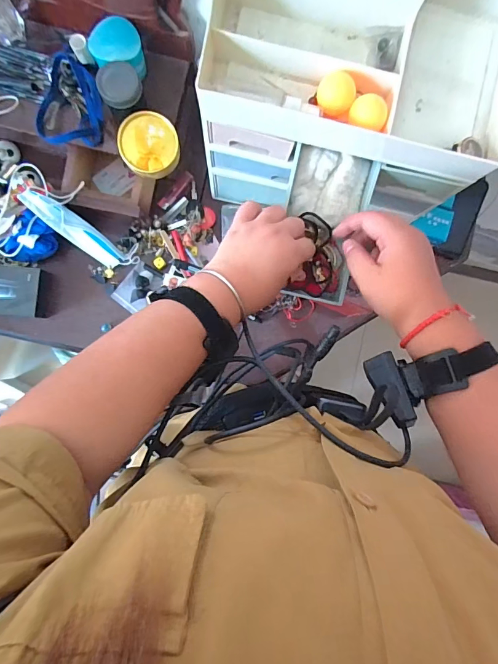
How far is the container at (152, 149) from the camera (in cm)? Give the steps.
Edges: (148, 110), (148, 178)
Physical size ≈ 9.7 cm
Apparent size = 178 − 110 = 68 px
Focal length ≈ 390 px
Depth = focal length × physical size ÷ apparent size = 390 × 9.7 ÷ 68 = 55.6 cm
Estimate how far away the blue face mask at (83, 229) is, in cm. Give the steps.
Edges: (18, 194), (130, 264)
Physical size ≈ 20.9 cm
Apparent size = √((130 − 18)² + (264 − 194)²) = 132 px
Depth = focal length × physical size ÷ apparent size = 390 × 20.9 ÷ 132 = 61.7 cm
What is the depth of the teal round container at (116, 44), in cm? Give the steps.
Edges: (101, 20), (142, 81)
Physical size ≈ 10.3 cm
Apparent size = √((142 − 101)² + (81 − 20)²) = 73 px
Depth = focal length × physical size ÷ apparent size = 390 × 10.3 ÷ 73 = 55.0 cm
